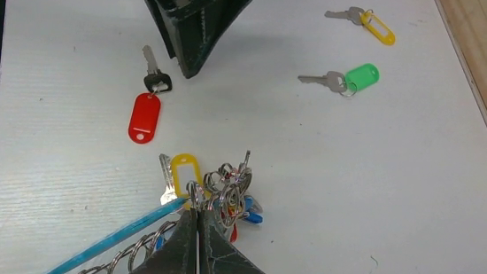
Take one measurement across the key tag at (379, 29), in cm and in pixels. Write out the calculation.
Actual size: about 4.8 cm
Endpoints: (364, 13), (392, 44)
Size in pixels = sqrt((392 - 364)^2 + (44 - 13)^2) = 42 px
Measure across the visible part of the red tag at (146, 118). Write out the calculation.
Actual size: about 2.3 cm
Endpoints: (131, 115), (157, 121)
Size in pixels = sqrt((157 - 131)^2 + (121 - 115)^2) = 27 px
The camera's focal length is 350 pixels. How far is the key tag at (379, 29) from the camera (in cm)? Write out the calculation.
Depth = focal length * actual size / size in pixels = 350 * 4.8 / 42 = 40.0 cm
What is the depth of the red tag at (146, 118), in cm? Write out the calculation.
Depth = focal length * actual size / size in pixels = 350 * 2.3 / 27 = 29.8 cm
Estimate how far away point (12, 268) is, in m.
0.241
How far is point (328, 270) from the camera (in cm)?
28.6
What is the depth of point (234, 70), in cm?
33.4
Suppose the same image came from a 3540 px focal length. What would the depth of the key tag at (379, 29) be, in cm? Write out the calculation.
Depth = focal length * actual size / size in pixels = 3540 * 4.8 / 42 = 404.6 cm
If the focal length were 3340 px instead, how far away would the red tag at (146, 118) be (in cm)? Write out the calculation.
Depth = focal length * actual size / size in pixels = 3340 * 2.3 / 27 = 284.5 cm
